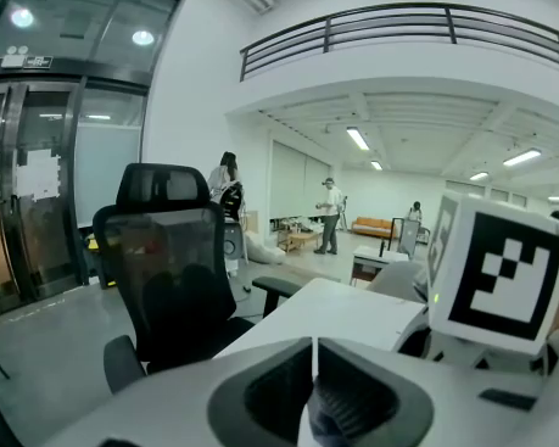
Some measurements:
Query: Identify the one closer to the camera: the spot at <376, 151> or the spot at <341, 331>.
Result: The nearer one is the spot at <341, 331>.
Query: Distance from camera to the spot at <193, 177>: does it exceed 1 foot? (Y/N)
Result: Y
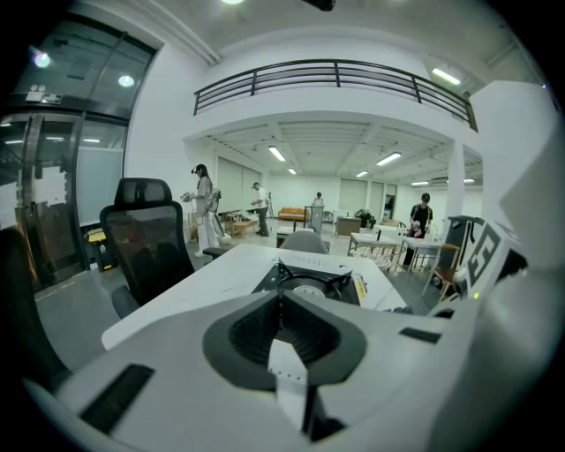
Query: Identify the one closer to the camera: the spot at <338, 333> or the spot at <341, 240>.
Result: The nearer one is the spot at <338, 333>.
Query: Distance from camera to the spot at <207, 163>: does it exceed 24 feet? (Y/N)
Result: N
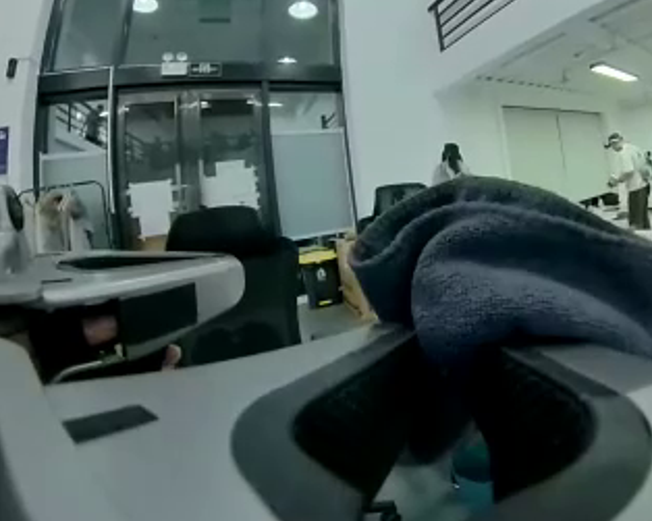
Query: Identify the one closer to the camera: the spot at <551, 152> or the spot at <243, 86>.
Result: The nearer one is the spot at <243, 86>.
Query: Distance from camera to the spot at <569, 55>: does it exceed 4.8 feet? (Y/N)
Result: Y
